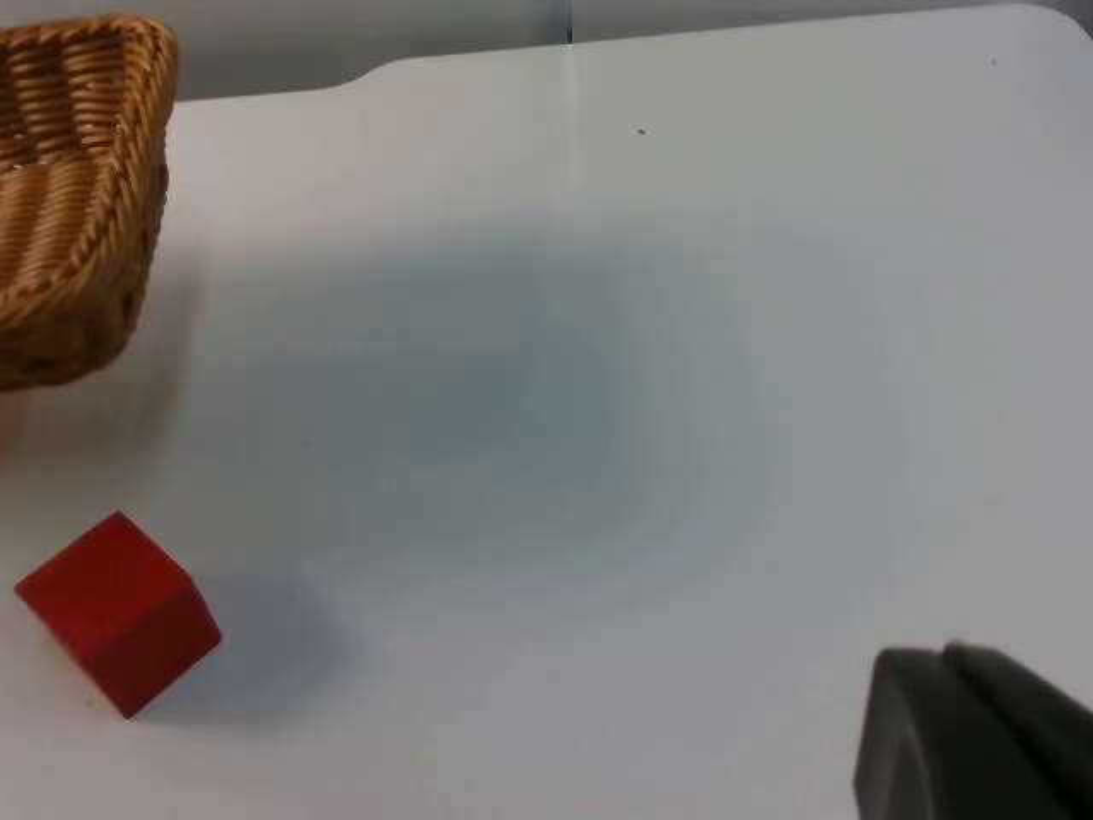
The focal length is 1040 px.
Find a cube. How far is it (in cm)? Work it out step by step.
Location: (115, 610)
Endpoints: (70, 546), (181, 675)
Size in pixels = √((181 - 70)² + (675 - 546)²) = 170 px
True size ≈ 6.8 cm
Distance from the camera = focal length · true size / size in pixels = 1040 · 6.8 / 170 = 41.6 cm
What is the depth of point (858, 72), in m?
0.71
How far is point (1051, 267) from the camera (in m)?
0.57
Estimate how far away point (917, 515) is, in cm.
46.7
